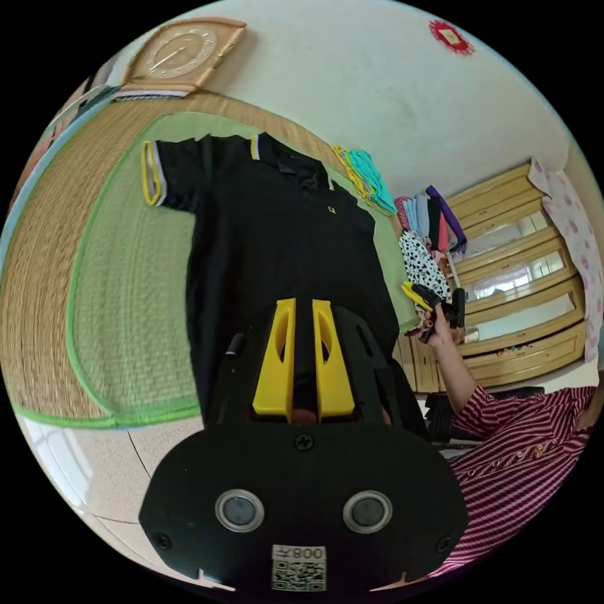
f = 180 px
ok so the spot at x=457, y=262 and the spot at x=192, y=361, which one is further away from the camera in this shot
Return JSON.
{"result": "spot at x=457, y=262"}
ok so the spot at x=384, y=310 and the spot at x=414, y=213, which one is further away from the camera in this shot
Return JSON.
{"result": "spot at x=414, y=213"}
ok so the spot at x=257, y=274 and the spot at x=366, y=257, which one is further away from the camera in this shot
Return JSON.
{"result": "spot at x=366, y=257"}
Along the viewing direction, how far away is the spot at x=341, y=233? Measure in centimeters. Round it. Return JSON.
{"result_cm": 58}
